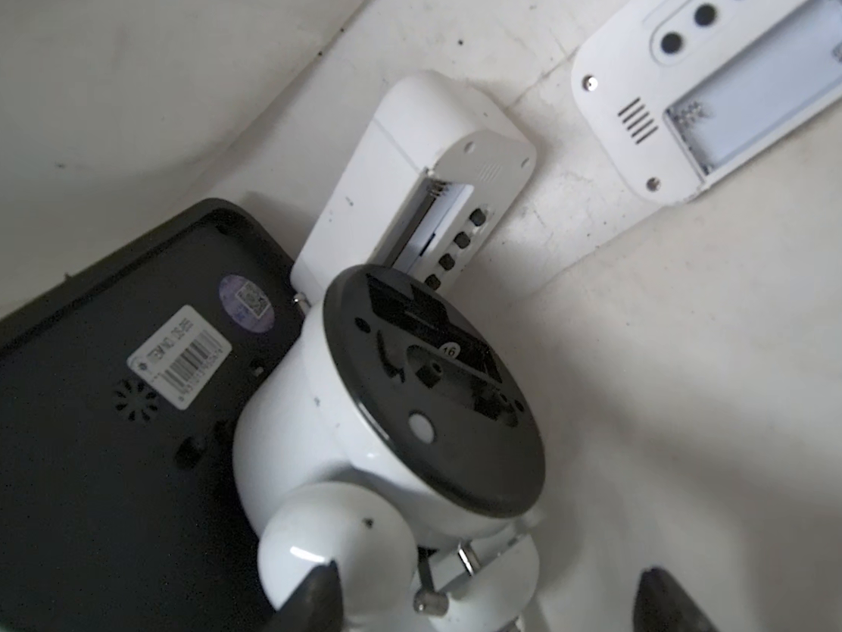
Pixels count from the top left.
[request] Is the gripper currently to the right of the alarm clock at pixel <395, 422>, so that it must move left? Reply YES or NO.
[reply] YES
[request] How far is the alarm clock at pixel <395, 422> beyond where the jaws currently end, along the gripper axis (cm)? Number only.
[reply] 3.5
